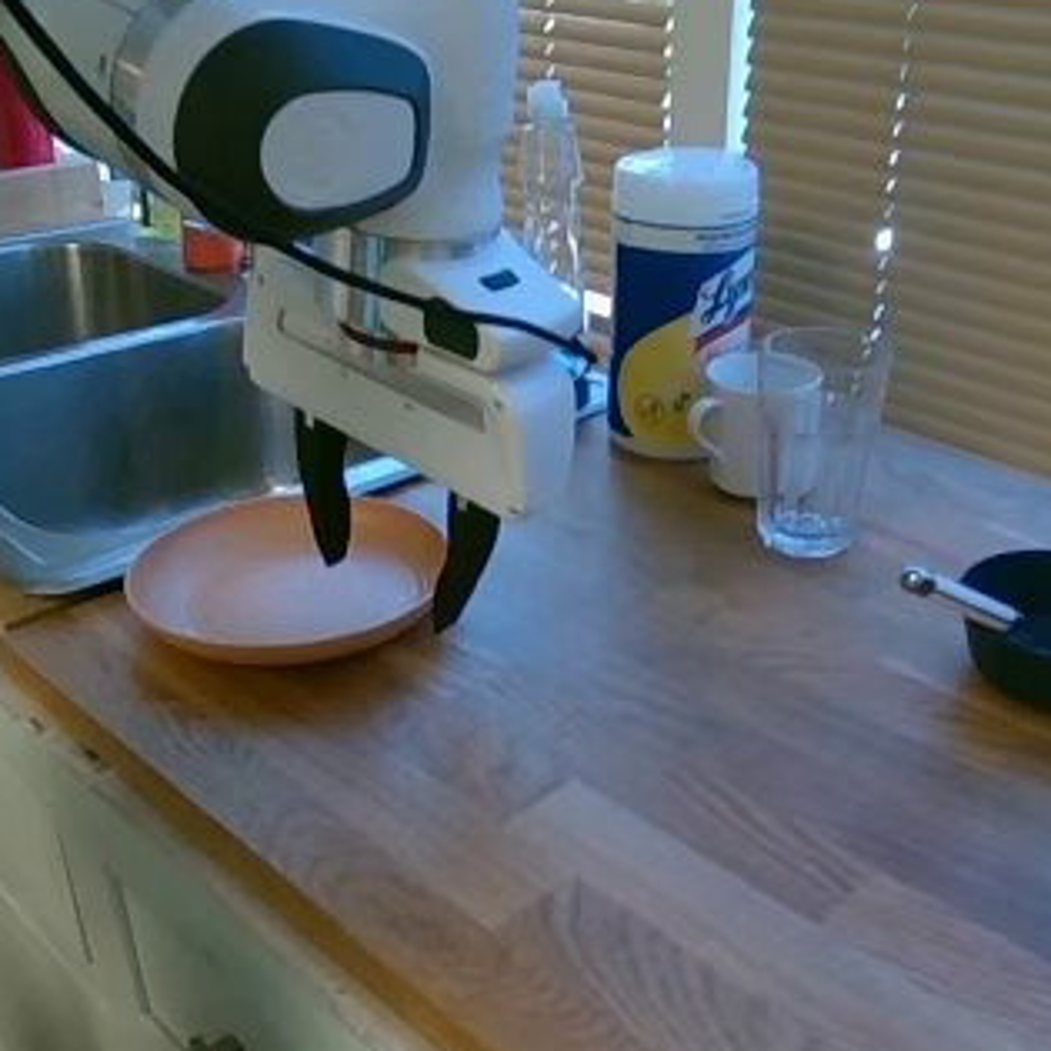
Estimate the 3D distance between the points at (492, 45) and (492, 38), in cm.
0.3
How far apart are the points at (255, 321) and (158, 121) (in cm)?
20.3
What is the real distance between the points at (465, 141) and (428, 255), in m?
0.050
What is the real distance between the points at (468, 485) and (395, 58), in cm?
19.8
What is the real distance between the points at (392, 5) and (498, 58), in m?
0.056
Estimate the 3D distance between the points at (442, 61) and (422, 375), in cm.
14.6
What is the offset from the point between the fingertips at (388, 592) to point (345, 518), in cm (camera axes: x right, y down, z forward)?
-2.5, -4.1, 0.3
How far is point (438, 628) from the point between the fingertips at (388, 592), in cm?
4.8
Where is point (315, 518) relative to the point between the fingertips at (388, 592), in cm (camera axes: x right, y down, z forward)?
-4.0, -4.1, -0.5
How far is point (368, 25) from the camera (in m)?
0.498
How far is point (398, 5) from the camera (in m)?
0.507
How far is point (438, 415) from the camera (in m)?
0.628
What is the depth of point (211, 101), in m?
0.469
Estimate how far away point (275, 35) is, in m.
0.471
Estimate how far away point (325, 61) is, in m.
0.479
